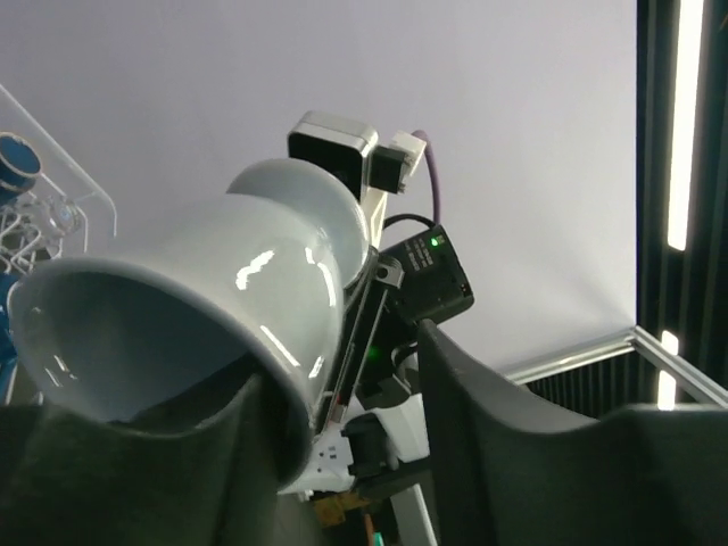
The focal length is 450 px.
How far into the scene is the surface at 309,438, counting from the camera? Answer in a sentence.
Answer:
The distance between the lens and the surface at 309,438 is 0.113 m.
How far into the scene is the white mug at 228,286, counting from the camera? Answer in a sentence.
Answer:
The distance between the lens and the white mug at 228,286 is 0.097 m.
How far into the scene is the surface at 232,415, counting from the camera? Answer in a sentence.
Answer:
The distance between the lens and the surface at 232,415 is 0.076 m.
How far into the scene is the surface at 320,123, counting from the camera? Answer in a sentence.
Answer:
The distance between the lens and the surface at 320,123 is 0.232 m.
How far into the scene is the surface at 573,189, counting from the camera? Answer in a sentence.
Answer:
The distance between the lens and the surface at 573,189 is 0.742 m.
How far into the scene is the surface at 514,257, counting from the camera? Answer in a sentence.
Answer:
The distance between the lens and the surface at 514,257 is 0.777 m.
